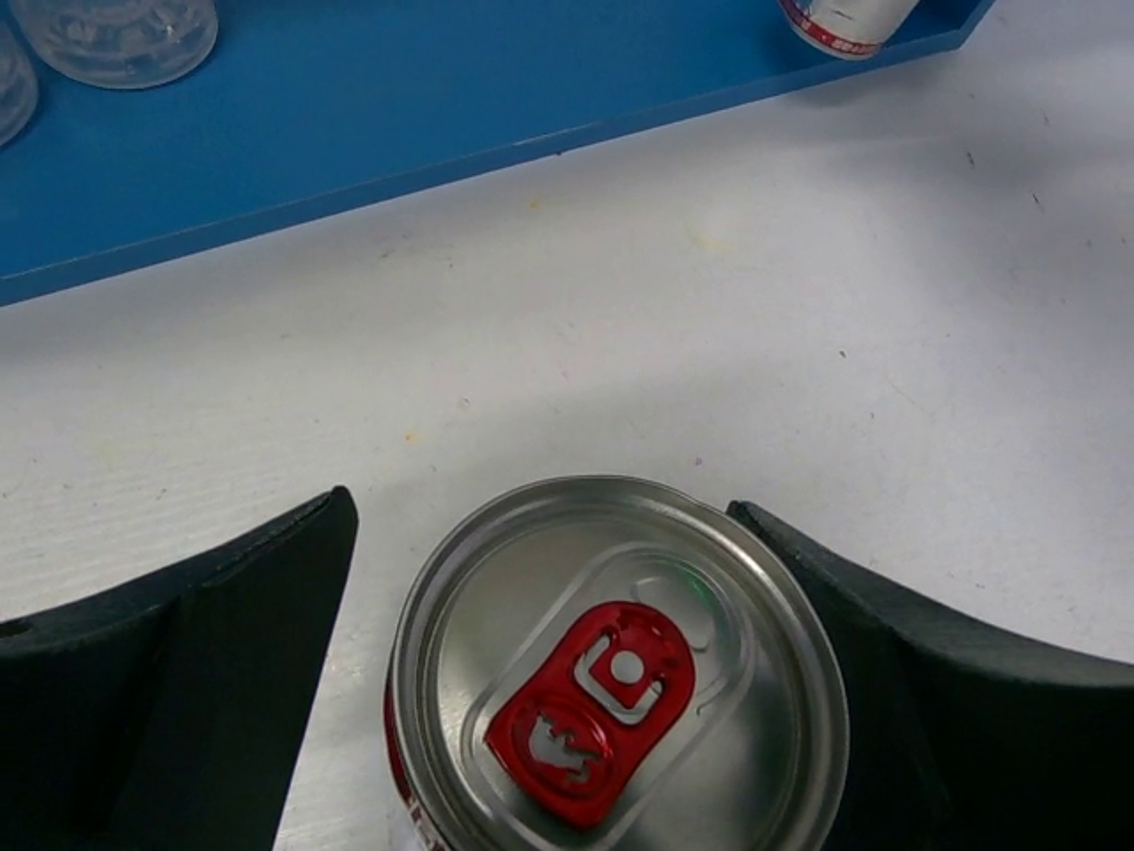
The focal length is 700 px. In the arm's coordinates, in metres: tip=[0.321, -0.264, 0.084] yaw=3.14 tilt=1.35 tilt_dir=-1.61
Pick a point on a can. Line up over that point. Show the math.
Can: at (844, 27)
Where the gripper would land: (536, 512)
Gap right in the image ≈ 0.122 m
Gap up in the image ≈ 0.223 m
Image right, in the arm's axes = (cos(yaw), sin(yaw)) = (cos(3.14), sin(3.14)) = (-1.000, 0.002)
Image up, in the arm's axes = (-sin(yaw), cos(yaw)) = (-0.002, -1.000)
Move = gap right * image right + gap up * image up = 0.122 * (-1.000, 0.002) + 0.223 * (-0.002, -1.000) = (-0.122, -0.223) m
New position = tip + move = (0.321, -0.264) + (-0.122, -0.223) = (0.199, -0.487) m
Distance to move = sqrt((-0.122)^2 + (-0.223)^2) = 0.254 m
Already lined up (within 0.02 m)? 0.254 >= 0.02, so no
